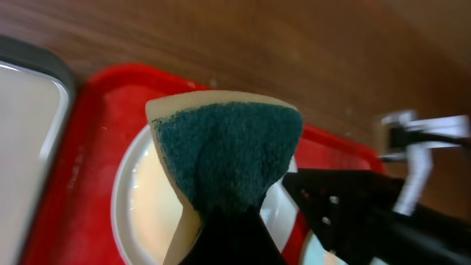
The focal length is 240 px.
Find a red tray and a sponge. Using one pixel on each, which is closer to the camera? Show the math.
Red tray: pixel (71, 235), depth ≈ 18.1 cm
Sponge: pixel (226, 132), depth ≈ 8.3 cm
Comparison: 8.3 < 18.1
Closer to the camera: sponge
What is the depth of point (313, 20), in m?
0.317
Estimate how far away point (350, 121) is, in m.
0.341
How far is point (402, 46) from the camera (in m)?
0.416
